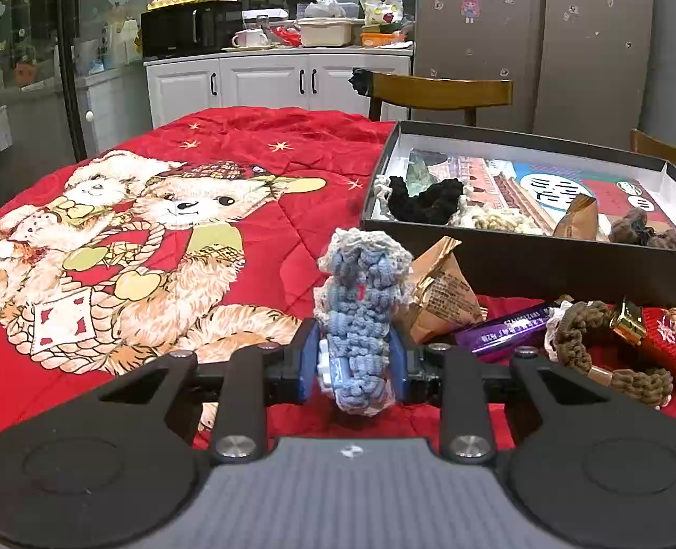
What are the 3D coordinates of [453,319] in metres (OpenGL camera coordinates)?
(0.054, -0.022, -0.183)

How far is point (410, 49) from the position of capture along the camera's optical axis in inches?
60.18

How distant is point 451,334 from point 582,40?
1.425m

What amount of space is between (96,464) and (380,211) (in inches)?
8.01

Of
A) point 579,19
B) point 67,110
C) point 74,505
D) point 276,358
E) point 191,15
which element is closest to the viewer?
point 74,505

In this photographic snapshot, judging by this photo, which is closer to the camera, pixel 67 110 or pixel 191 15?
pixel 67 110

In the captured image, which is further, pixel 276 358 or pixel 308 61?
pixel 308 61

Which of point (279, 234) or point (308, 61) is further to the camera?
point (308, 61)

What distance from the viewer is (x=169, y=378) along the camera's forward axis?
0.282ft

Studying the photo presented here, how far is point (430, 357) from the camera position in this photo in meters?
0.108

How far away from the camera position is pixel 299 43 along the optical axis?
165.3 cm

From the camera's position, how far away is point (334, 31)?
1.563 meters

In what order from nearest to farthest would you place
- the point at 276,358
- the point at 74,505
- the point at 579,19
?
1. the point at 74,505
2. the point at 276,358
3. the point at 579,19

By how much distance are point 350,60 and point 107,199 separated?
1517 millimetres

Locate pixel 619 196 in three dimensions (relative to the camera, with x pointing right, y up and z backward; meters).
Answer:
(0.273, 0.069, -0.310)

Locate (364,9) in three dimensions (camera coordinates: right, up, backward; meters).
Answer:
(0.119, 1.285, -1.623)

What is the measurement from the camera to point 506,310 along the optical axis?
20.6 centimetres

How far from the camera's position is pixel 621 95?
1.090m

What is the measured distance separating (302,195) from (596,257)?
9.14 inches

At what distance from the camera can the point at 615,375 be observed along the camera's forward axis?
149 mm

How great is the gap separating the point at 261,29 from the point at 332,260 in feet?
6.368

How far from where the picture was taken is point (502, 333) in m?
0.182

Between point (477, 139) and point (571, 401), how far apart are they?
346 mm
